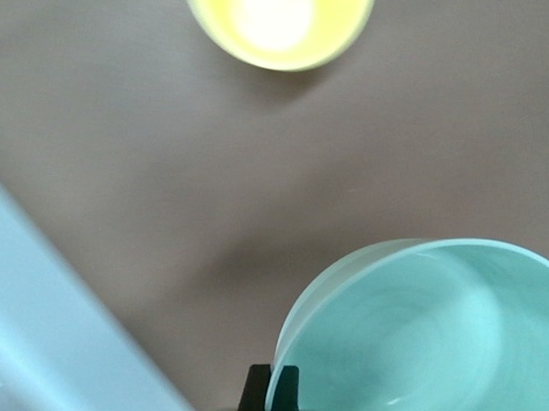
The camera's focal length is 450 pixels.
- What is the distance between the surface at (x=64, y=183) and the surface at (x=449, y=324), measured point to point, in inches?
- 9.1 in
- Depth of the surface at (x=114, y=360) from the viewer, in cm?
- 29.2 cm
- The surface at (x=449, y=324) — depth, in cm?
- 17.5 cm
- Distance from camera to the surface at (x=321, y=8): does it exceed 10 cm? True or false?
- true
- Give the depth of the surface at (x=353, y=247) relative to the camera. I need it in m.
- 0.304 m
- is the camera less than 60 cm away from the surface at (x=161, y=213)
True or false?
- true
